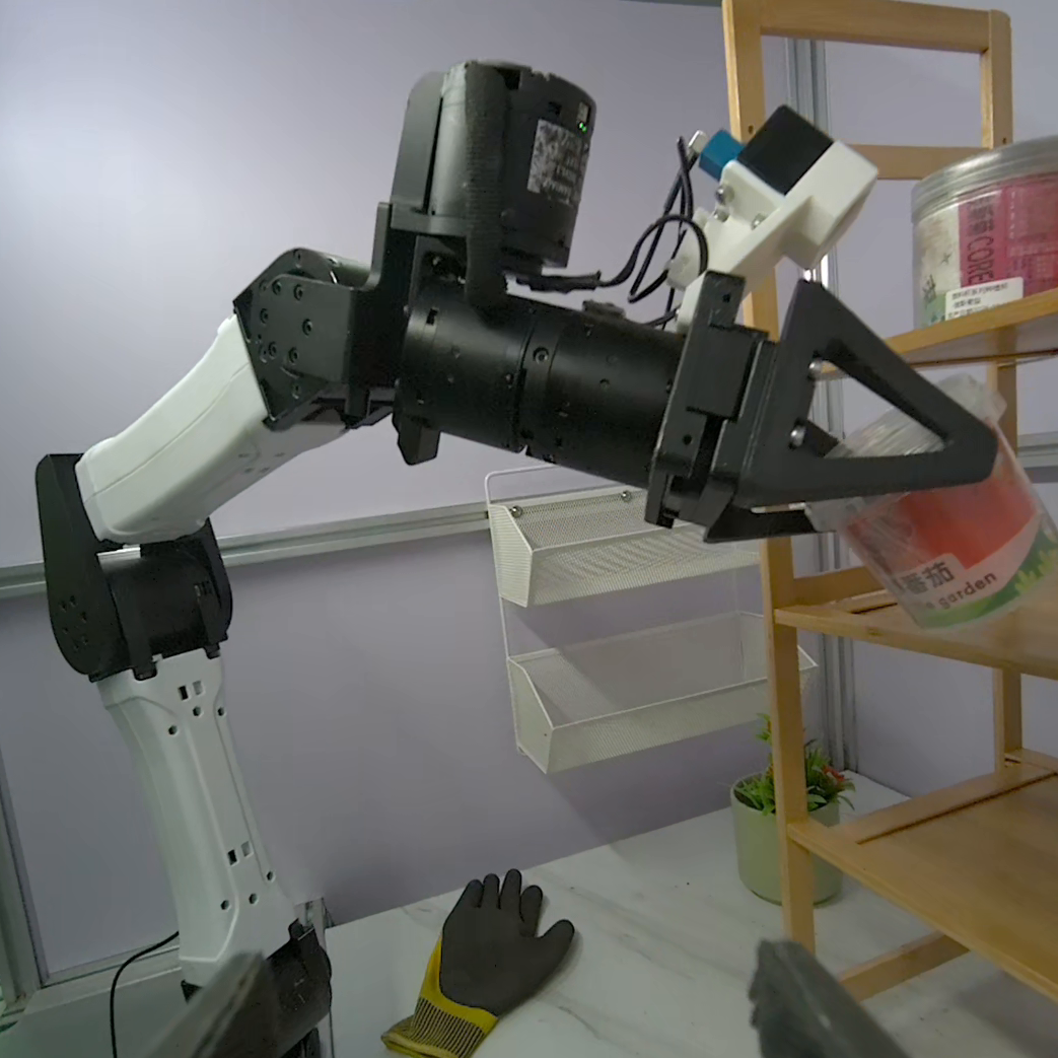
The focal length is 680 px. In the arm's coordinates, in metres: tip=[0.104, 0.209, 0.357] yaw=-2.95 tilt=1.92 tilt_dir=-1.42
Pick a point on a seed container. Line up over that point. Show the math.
Seed container: at (970, 549)
Spot straight below the gripper: below the picture
Offset right in the picture ≈ 0.161 m
Offset up in the picture ≈ 0.148 m
Picture right, in the arm's axes = (cos(yaw), sin(yaw)) = (cos(-2.95), sin(-2.95)) = (-0.982, -0.190)
Picture up, in the arm's axes = (-sin(yaw), cos(yaw)) = (0.190, -0.982)
Move = offset right × picture right + offset up × picture up = 0.161 × (-0.982, -0.190) + 0.148 × (0.190, -0.982) = (-0.130, -0.176) m
Target = tip + move = (0.104, 0.209) + (-0.130, -0.176) = (-0.026, 0.033) m
Length of the move = √((-0.130)² + (-0.176)²) = 0.219 m
Already lined up (within 0.02 m)? 0.219 ≥ 0.02, so no
